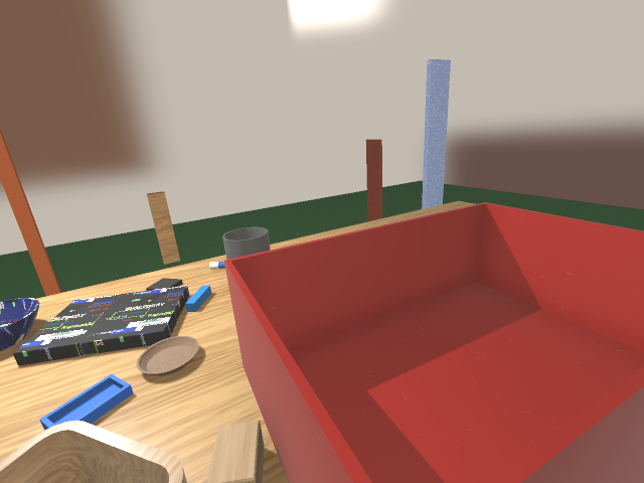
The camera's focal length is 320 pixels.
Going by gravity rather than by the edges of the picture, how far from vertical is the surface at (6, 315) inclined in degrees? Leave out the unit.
31

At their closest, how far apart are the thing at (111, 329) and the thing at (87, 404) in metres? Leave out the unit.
0.065

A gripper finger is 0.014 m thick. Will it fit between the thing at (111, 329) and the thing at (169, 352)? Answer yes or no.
No

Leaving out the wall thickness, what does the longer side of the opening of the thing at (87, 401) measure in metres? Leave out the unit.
0.062

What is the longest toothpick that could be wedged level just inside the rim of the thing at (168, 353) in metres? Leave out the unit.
0.068

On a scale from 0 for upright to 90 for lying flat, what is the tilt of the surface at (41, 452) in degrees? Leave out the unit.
0

